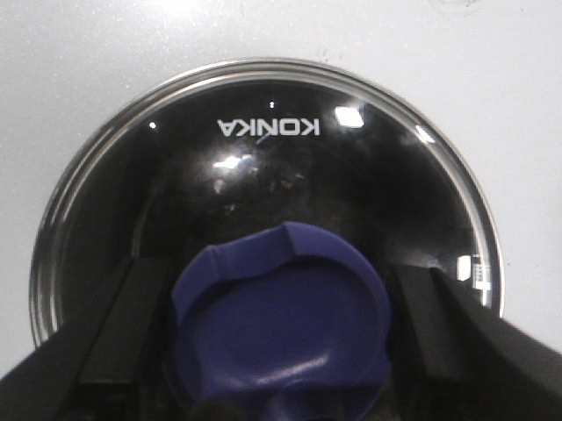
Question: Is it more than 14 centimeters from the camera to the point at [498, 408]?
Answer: No

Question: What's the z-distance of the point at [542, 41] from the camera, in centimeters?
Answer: 25.5

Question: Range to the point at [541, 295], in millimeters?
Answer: 256

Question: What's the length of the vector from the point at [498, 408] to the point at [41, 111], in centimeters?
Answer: 25.7

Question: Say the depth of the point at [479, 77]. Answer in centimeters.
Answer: 25.4

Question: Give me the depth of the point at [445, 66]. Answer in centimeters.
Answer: 25.3

